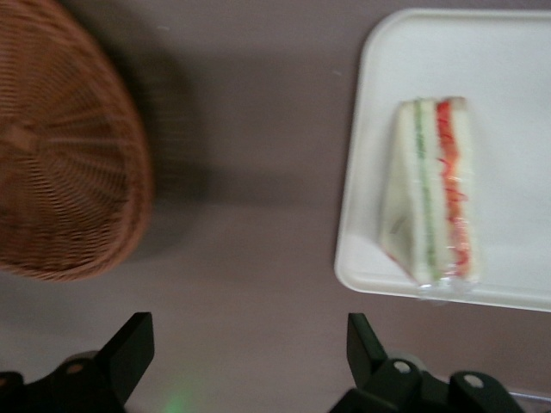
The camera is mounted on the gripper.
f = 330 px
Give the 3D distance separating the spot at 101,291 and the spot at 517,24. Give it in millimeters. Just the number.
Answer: 513
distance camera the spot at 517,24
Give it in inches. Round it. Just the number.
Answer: 9
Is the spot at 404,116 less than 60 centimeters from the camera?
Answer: yes
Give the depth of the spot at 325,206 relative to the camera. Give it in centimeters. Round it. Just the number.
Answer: 34
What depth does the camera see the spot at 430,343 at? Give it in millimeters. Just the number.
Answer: 405
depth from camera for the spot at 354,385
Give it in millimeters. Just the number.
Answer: 463
